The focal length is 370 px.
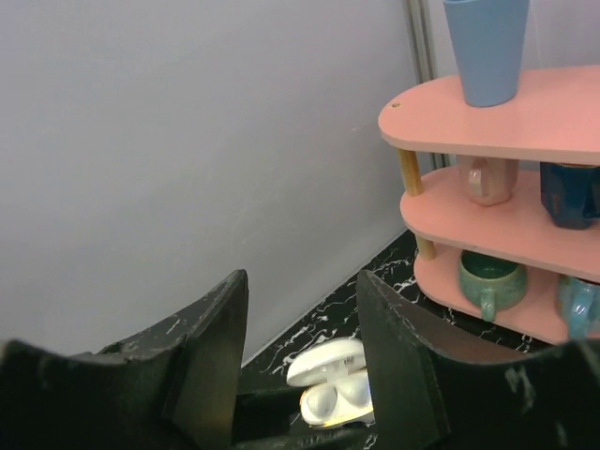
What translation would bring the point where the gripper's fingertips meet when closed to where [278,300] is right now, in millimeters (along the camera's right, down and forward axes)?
(-51, 133, 637)

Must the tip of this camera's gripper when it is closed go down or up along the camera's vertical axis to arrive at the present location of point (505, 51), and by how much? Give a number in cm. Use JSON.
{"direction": "up", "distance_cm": 21.6}

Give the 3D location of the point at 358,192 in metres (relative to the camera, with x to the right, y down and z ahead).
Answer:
(0.117, -0.078, 0.786)

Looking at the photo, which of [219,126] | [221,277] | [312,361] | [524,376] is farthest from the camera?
[221,277]

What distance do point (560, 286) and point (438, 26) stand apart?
1.621ft

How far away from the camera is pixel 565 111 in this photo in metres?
0.393

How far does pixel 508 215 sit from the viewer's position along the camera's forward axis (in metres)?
0.529

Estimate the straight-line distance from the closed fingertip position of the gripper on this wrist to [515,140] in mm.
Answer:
349

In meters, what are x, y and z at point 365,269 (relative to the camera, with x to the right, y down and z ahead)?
(0.136, 0.090, 0.817)

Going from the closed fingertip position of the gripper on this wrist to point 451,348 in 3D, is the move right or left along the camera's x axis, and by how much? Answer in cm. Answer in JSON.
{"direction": "right", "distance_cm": 3.0}

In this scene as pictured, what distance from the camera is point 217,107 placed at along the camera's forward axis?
0.562 m

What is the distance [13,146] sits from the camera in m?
0.453

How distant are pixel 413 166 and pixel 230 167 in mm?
302

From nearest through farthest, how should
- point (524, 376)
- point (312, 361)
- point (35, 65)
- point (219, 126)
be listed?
point (524, 376), point (312, 361), point (35, 65), point (219, 126)

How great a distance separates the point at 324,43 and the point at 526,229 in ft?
1.403

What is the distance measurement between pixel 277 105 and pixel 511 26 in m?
0.350

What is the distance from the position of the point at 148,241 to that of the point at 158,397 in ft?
1.886

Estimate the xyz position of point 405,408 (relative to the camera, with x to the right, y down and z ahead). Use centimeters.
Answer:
(2.2, 3.8, 7.8)

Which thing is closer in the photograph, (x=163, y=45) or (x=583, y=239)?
(x=583, y=239)

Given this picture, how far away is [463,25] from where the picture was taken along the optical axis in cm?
39.4

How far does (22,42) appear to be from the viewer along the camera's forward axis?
420 millimetres

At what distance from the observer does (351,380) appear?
0.203 meters

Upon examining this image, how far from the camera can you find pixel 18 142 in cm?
45.3

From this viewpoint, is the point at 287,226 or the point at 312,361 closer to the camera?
the point at 312,361

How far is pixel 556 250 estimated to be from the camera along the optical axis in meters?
0.460

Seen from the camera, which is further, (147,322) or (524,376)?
(147,322)

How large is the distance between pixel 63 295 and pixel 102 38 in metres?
0.371
